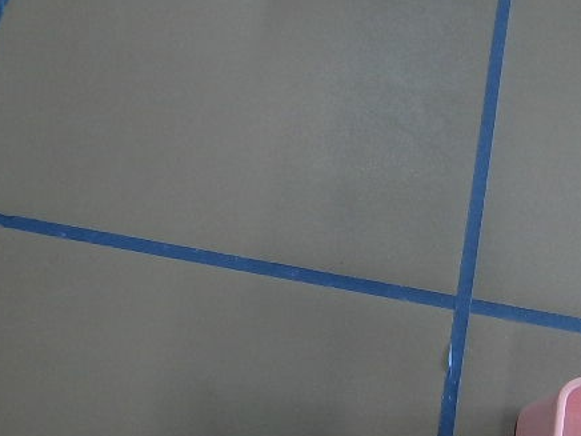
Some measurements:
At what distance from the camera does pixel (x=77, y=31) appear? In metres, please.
approximately 0.514m

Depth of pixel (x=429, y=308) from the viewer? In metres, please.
approximately 0.423m

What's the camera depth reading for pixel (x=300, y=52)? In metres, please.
approximately 0.494m

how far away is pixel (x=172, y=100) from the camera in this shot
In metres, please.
approximately 0.488m

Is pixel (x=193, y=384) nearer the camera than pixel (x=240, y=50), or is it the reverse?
pixel (x=193, y=384)

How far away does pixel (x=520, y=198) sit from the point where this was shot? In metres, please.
approximately 0.444m

